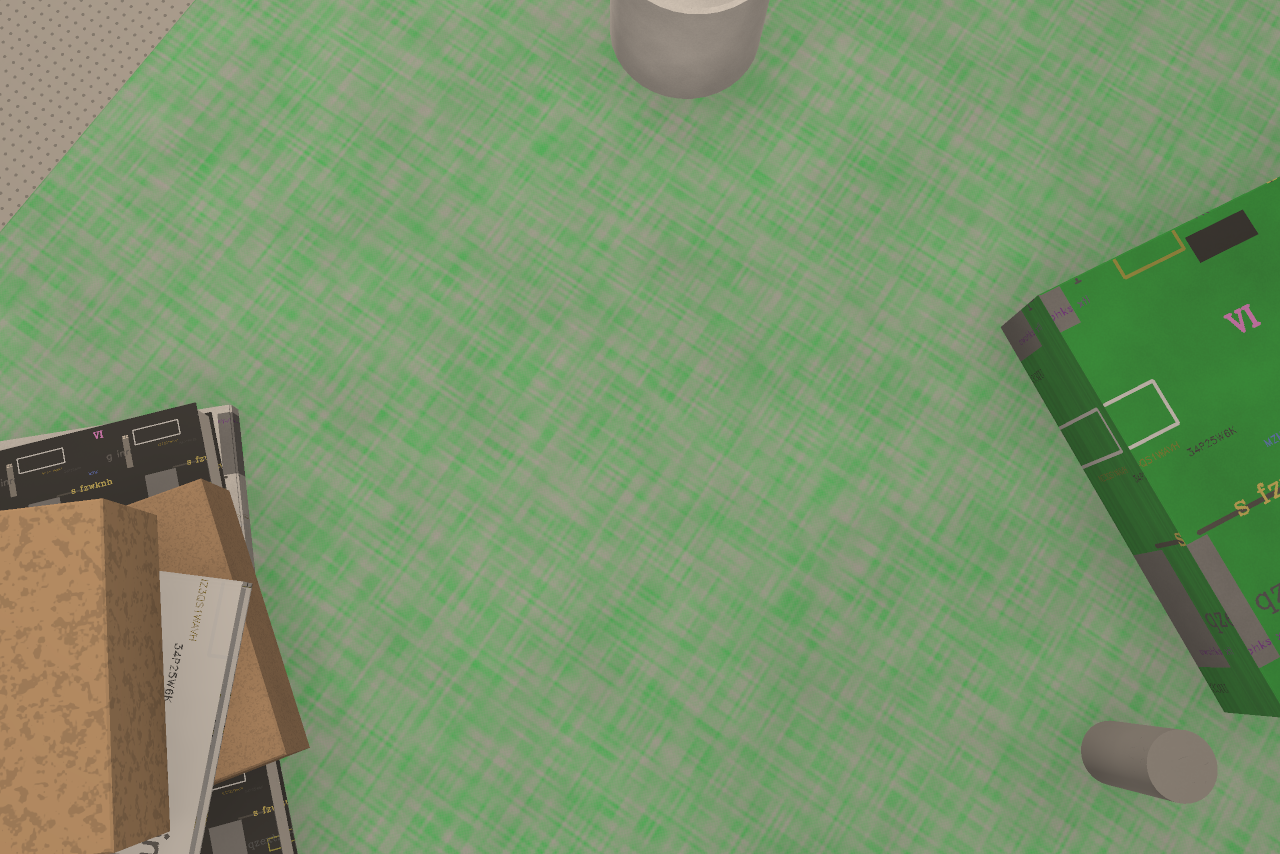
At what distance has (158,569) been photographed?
1.493 ft

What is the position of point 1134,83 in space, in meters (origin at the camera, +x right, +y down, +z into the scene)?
(0.267, -0.185, 0.603)

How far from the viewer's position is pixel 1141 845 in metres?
0.523

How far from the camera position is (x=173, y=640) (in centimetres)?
45.1

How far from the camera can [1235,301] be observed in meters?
0.522

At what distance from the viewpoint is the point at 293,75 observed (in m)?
0.593

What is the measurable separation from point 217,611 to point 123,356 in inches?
6.94

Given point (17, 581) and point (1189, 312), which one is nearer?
point (17, 581)

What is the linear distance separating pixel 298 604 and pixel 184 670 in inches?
3.59

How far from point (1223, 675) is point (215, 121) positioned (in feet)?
1.873

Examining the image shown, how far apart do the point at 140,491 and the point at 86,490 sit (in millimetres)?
25

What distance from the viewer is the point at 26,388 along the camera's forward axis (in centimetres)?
55.6

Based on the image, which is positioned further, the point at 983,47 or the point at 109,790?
the point at 983,47

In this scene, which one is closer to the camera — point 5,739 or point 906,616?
point 5,739

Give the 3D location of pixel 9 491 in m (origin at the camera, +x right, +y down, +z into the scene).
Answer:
(-0.289, 0.030, 0.512)

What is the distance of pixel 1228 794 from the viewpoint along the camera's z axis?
0.529 metres

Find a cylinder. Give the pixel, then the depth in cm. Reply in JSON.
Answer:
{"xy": [1150, 760], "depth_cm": 46.6}

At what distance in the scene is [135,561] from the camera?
0.434 m
